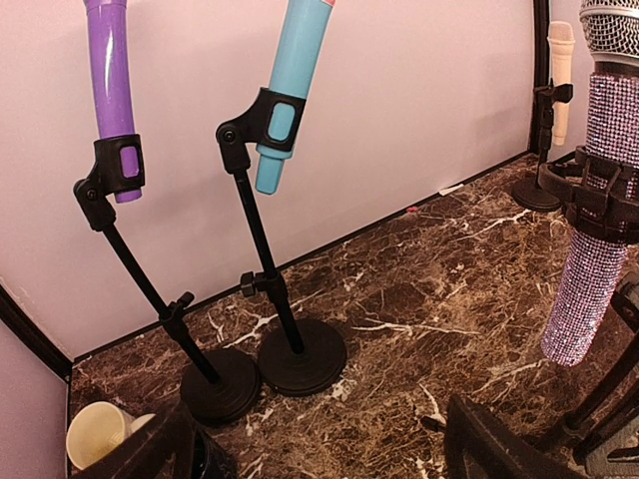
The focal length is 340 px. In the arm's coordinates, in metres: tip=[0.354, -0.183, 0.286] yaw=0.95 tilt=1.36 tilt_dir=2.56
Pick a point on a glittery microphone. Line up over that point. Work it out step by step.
Glittery microphone: at (595, 259)
Going straight down, the gripper lands: below the picture
Error right in the picture ≈ 0.155 m
Error up in the picture ≈ 0.068 m
Picture right, in the arm's axes = (cos(yaw), sin(yaw)) = (cos(0.95), sin(0.95)) = (0.582, 0.813)
Picture up, in the arm's axes = (-sin(yaw), cos(yaw)) = (-0.813, 0.582)
Move = error right * picture right + error up * picture up = 0.155 * (0.582, 0.813) + 0.068 * (-0.813, 0.582) = (0.035, 0.166) m
Target = tip + move = (0.354, -0.183) + (0.035, 0.166) = (0.389, -0.017) m
Length of the move = sqrt(0.035^2 + 0.166^2) = 0.170 m
Lined up before the move (within 0.02 m)? 0.170 >= 0.02, so no
